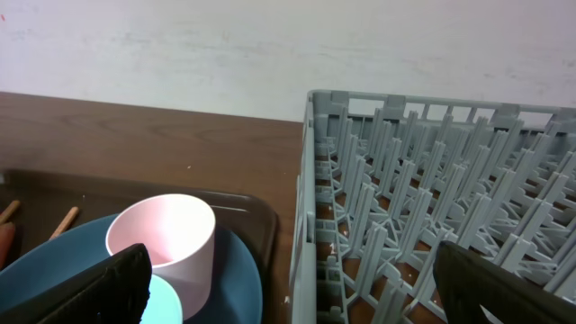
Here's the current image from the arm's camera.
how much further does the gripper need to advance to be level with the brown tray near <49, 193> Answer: Approximately 24.6 centimetres
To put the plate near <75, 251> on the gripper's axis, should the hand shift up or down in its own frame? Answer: Down
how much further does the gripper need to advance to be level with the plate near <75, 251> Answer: Approximately 12.2 centimetres
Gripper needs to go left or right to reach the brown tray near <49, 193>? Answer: Left
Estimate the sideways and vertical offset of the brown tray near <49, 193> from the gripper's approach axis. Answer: Left 30.5 centimetres, down 12.1 centimetres
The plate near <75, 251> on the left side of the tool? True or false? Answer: True
